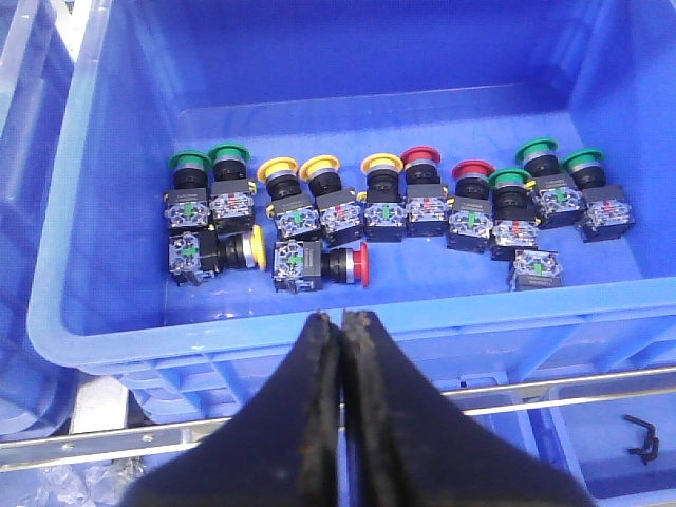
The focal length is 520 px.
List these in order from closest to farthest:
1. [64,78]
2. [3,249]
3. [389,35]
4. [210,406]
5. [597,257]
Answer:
1. [3,249]
2. [210,406]
3. [64,78]
4. [597,257]
5. [389,35]

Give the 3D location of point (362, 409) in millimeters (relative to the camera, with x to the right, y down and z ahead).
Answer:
(4, 30, 88)

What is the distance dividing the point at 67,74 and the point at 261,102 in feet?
0.601

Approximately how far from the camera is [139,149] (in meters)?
0.398

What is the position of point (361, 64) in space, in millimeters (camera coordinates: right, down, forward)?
(22, -161, 506)

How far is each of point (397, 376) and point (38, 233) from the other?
320 mm

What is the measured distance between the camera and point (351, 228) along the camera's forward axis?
0.434 meters

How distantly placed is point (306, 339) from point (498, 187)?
379 millimetres

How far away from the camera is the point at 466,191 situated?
0.450m

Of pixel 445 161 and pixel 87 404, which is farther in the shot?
pixel 445 161

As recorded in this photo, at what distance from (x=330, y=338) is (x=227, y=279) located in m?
0.329

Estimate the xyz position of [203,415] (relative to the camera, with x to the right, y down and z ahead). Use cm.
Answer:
(-9.2, 12.6, 35.4)

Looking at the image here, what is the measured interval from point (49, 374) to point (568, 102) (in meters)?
0.514

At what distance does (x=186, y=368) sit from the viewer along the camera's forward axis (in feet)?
0.908

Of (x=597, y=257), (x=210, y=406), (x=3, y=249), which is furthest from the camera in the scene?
(x=597, y=257)

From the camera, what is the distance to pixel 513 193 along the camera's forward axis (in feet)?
1.459

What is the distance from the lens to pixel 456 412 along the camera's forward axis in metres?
0.077

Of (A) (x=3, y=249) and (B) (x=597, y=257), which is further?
(B) (x=597, y=257)

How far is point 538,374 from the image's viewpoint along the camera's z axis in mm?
386

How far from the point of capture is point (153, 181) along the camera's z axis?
0.425 metres

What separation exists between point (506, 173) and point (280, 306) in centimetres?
22.7

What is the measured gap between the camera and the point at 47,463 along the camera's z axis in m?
0.351
